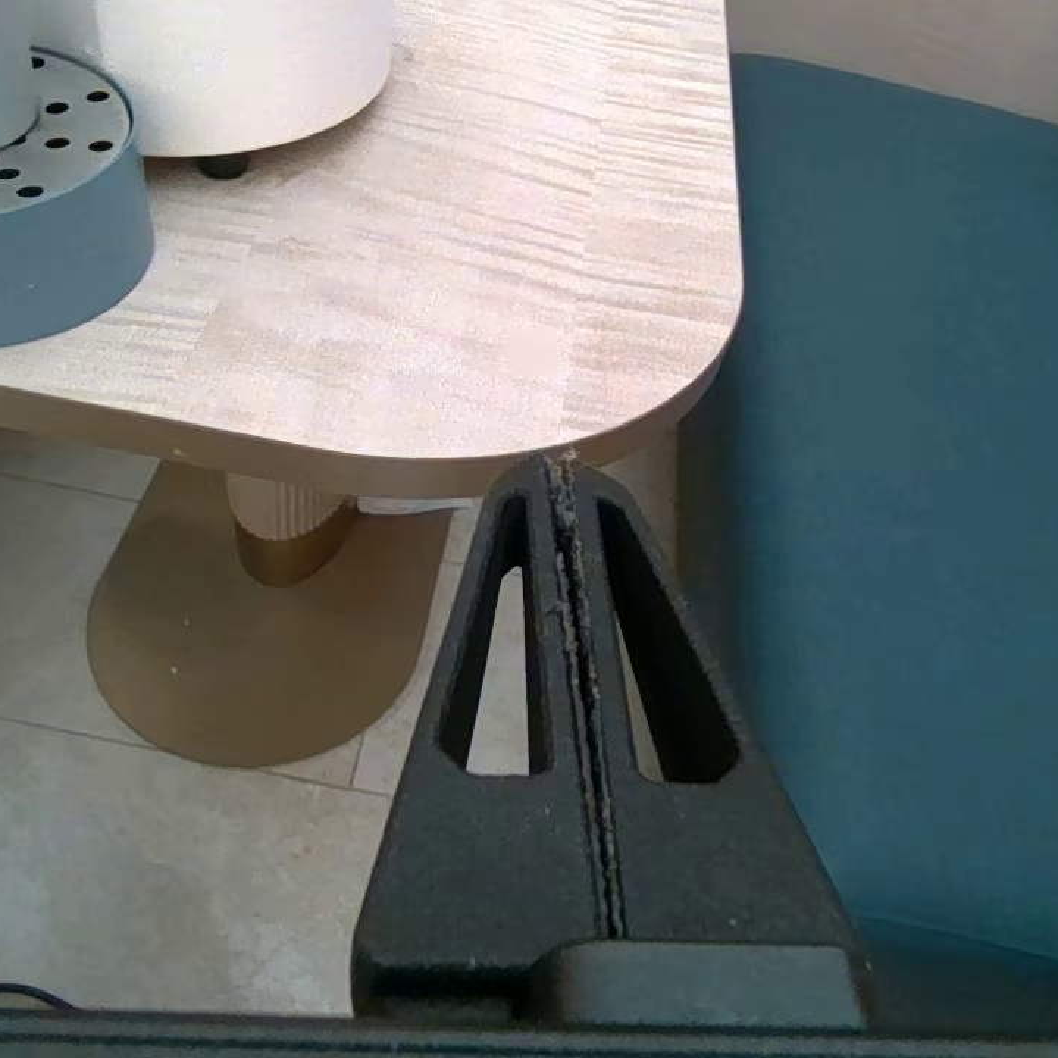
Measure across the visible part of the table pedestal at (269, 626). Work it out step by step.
Physical span ≈ 39.9 cm
Edges: (93, 595), (418, 653)
Span in pixels = sqrt((418 - 93)^2 + (653 - 595)^2) = 330 px
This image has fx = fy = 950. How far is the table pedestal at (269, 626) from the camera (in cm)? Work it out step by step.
Distance = focal length * physical span / span in pixels = 950 * 39.9 / 330 = 114.9 cm
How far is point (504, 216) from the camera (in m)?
0.412
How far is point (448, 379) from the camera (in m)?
0.340
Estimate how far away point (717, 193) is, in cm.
44.7
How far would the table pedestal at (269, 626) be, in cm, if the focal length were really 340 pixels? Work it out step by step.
Distance = focal length * physical span / span in pixels = 340 * 39.9 / 330 = 41.1 cm
